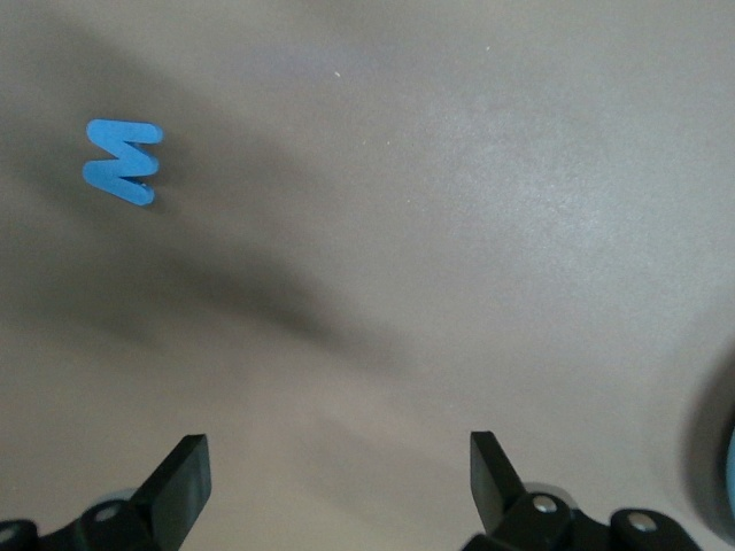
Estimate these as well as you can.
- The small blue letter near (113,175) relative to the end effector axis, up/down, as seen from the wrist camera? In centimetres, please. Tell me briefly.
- Approximately 10.3 centimetres up.
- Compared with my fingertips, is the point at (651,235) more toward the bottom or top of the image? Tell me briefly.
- The point at (651,235) is nearer the top of the image than the fingertips.
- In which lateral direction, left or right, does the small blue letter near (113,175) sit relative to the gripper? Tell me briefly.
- My answer: left.
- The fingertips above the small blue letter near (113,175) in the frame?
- No.
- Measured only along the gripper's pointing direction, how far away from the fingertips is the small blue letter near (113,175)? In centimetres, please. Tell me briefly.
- 6.1 centimetres or so.
